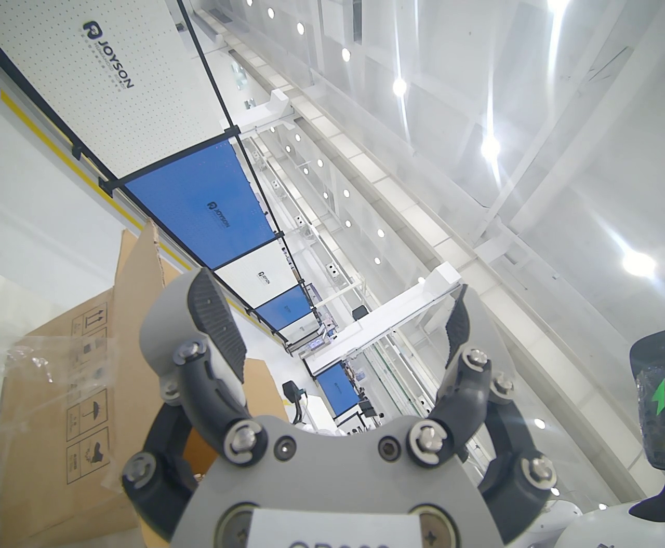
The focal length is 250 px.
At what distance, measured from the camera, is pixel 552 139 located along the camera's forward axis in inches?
219.58

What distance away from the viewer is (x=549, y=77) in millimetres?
5016

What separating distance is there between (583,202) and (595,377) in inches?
204.09

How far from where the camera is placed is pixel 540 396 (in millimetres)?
7542

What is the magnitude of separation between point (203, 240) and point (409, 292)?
6.523 metres

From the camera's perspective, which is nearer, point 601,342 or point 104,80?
point 104,80

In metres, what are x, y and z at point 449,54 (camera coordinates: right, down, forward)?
(2.996, -6.043, 6.461)

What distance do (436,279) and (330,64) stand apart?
9.346 meters

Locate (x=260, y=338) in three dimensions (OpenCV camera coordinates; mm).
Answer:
(-1409, 1163, 4404)

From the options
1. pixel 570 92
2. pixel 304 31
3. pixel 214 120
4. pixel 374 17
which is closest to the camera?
pixel 214 120

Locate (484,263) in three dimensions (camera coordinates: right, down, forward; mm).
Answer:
(4717, -333, 7997)

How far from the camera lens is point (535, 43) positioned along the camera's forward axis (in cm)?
485.7

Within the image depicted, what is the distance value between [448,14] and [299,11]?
634.9 centimetres

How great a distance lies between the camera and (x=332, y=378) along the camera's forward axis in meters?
7.566

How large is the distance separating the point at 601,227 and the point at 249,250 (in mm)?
7900

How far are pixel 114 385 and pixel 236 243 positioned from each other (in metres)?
3.105

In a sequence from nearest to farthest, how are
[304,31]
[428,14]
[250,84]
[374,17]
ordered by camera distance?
1. [428,14]
2. [374,17]
3. [304,31]
4. [250,84]

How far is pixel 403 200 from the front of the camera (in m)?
8.834

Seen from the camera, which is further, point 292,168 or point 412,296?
point 292,168

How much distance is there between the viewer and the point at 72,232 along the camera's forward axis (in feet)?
4.398

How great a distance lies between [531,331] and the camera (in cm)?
729.1

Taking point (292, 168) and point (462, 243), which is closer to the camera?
point (462, 243)

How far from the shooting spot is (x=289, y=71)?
37.172 ft
